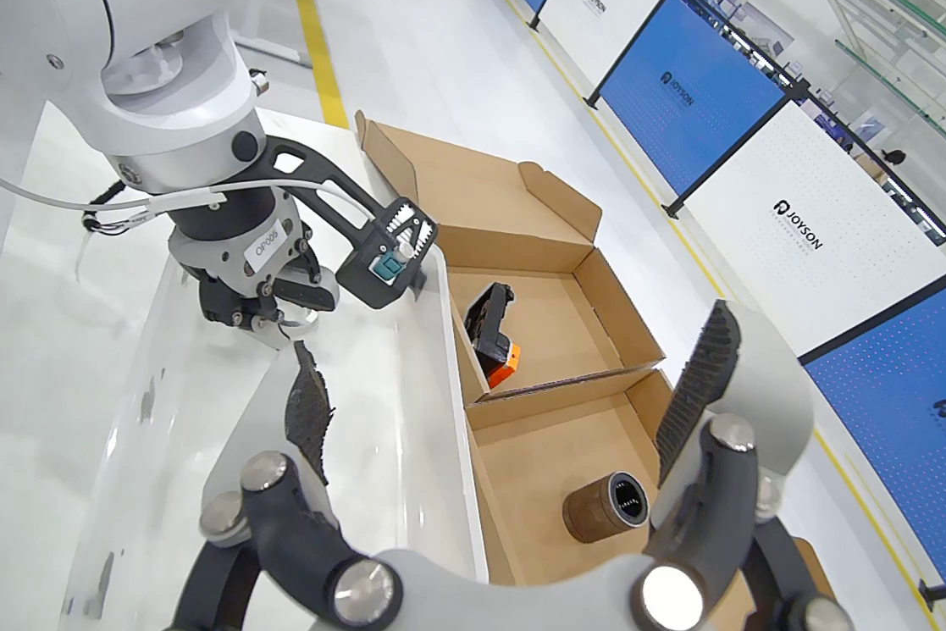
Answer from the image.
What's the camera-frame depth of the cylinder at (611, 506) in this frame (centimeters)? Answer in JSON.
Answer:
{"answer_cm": 36.0}
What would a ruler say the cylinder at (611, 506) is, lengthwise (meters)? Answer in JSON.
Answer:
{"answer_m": 0.083}
